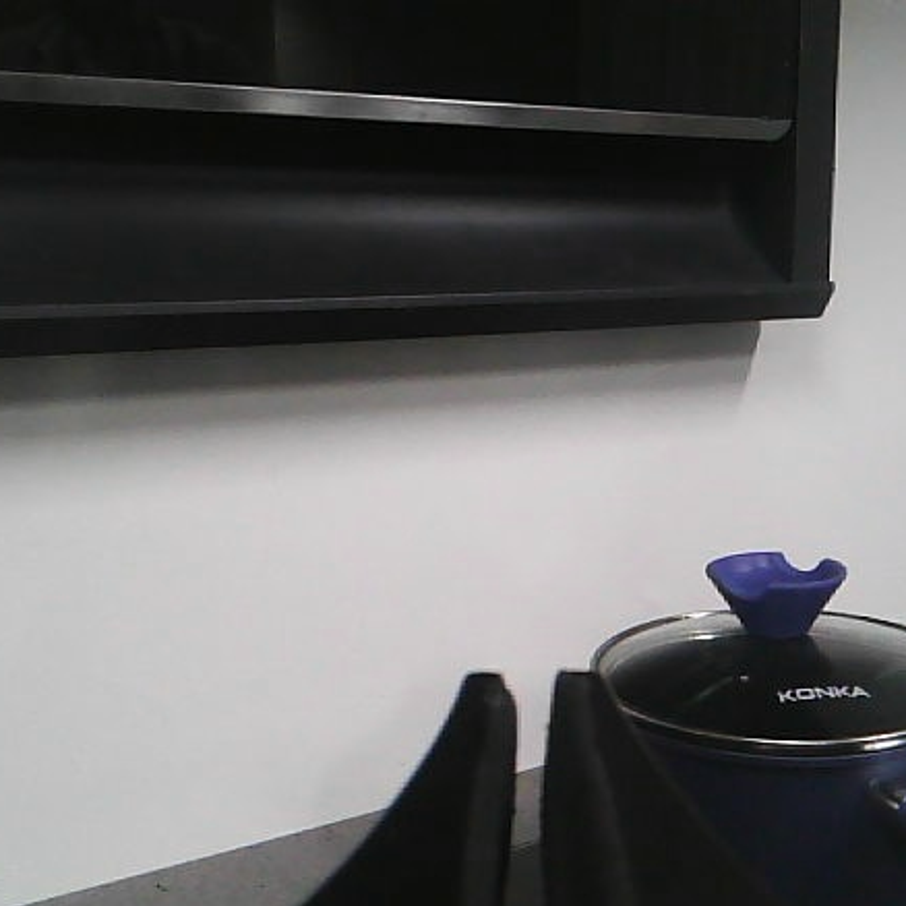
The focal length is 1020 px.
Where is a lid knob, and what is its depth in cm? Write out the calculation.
Position in the image: (774, 598)
Edge pixels: (716, 587), (827, 601)
Apparent size = sqrt((827 - 716)^2 + (601 - 587)^2) = 112 px
Actual size: about 4.8 cm
Depth = focal length * actual size / apparent size = 1020 * 4.8 / 112 = 43.7 cm
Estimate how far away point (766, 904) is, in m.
0.07
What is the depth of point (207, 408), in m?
0.57
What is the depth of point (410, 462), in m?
0.63
